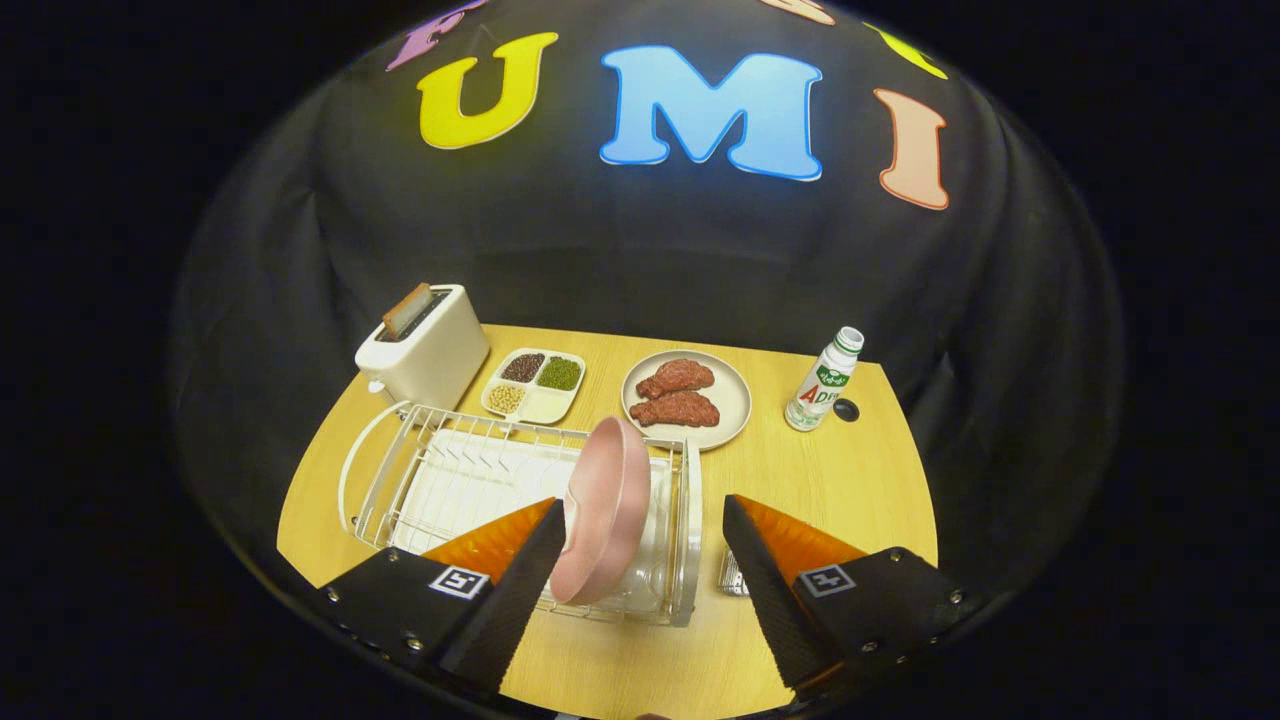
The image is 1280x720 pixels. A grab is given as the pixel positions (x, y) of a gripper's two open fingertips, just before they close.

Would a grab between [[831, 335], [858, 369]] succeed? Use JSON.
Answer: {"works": true}

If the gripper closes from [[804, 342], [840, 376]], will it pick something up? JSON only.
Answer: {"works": false, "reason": "misses"}

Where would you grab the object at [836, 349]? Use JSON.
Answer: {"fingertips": [[824, 337], [859, 368]]}

